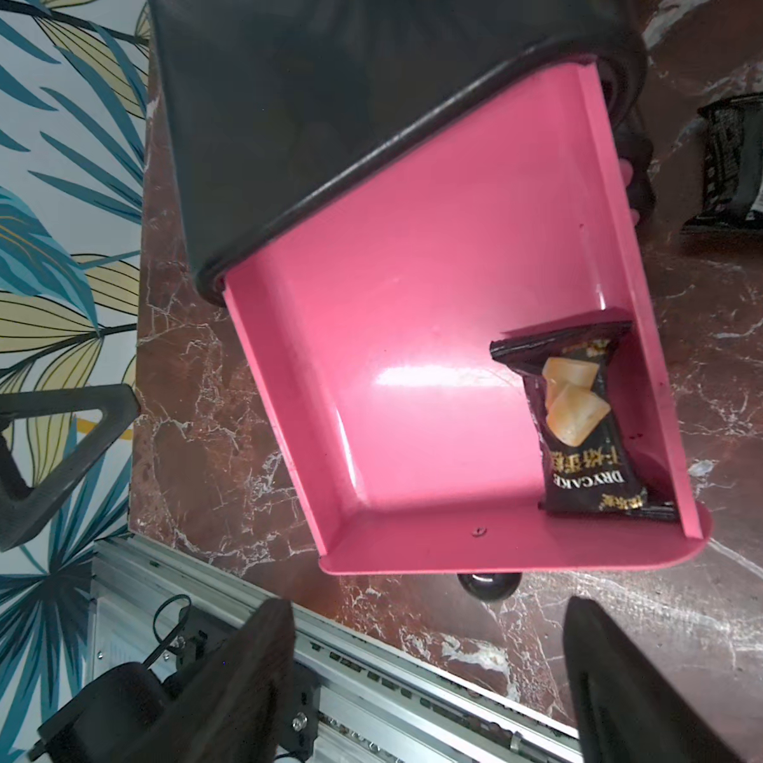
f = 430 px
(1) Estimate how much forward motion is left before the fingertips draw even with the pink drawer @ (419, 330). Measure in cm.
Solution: About 12.7 centimeters.
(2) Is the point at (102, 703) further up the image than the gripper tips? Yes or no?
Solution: No.
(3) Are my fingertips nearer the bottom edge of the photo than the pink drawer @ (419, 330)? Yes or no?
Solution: Yes.
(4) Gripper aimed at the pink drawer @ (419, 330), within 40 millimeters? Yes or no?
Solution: Yes.
